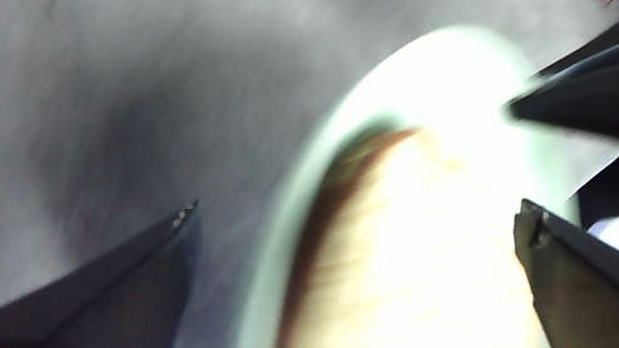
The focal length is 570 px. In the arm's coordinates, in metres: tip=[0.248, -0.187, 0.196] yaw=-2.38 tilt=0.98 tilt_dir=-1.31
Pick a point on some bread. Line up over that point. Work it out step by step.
Bread: pixel (415, 303)
Spot straight below the gripper: (327, 231)
Error right in the image ≈ 0.033 m
Error up in the image ≈ -0.015 m
Image right, in the arm's axes = (cos(yaw), sin(yaw)) = (cos(-2.38), sin(-2.38)) = (-0.724, -0.690)
Image up, in the arm's axes = (-sin(yaw), cos(yaw)) = (0.690, -0.724)
Move = error right × image right + error up × image up = 0.033 × (-0.724, -0.690) + (-0.015) × (0.690, -0.724) = (-0.034, -0.012) m
New position = tip + move = (0.248, -0.187) + (-0.034, -0.012) = (0.214, -0.199) m
Distance to move = √((-0.034)² + (-0.012)²) = 0.036 m
Lined up before moving (within 0.02 m)? 0.036 ≥ 0.02, so no
